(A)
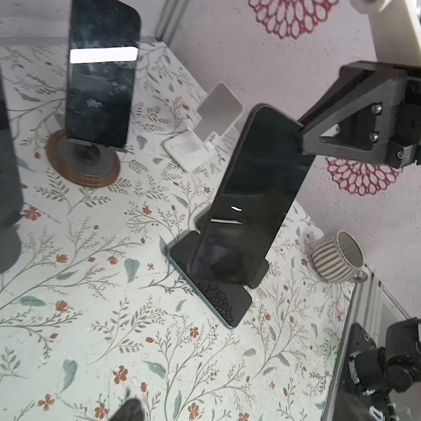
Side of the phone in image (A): left.
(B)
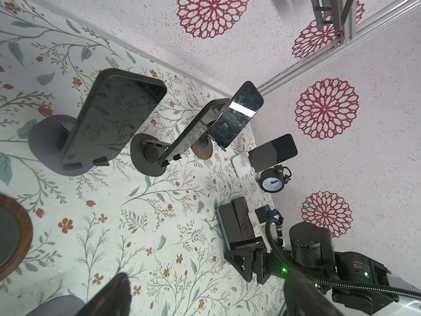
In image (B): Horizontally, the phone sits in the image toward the right.
